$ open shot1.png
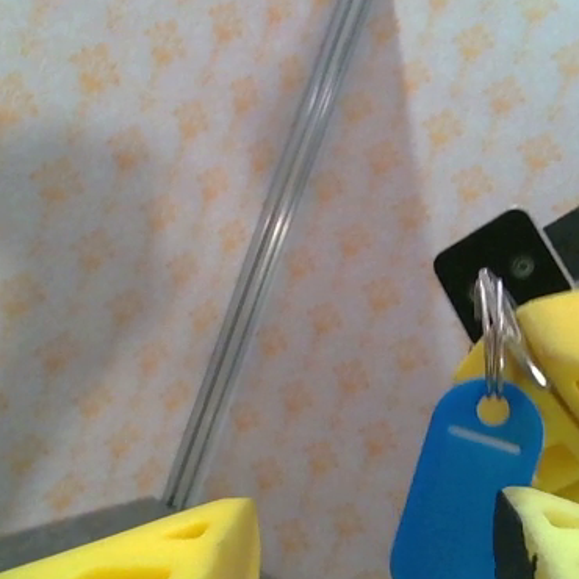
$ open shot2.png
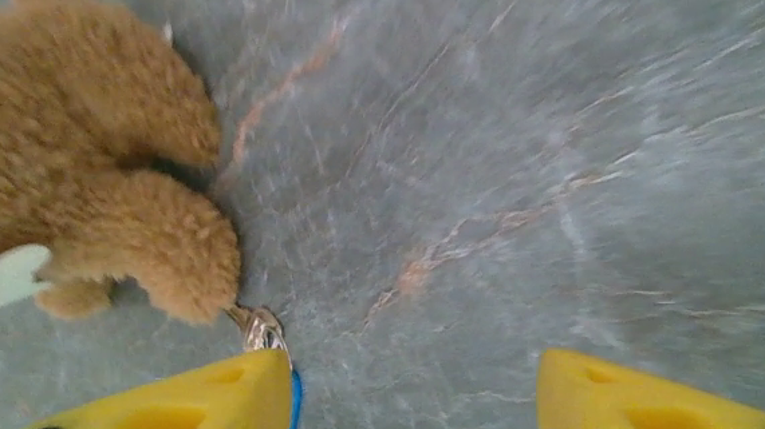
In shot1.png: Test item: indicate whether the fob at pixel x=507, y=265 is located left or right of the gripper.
right

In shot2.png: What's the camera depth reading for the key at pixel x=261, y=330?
9.4 inches

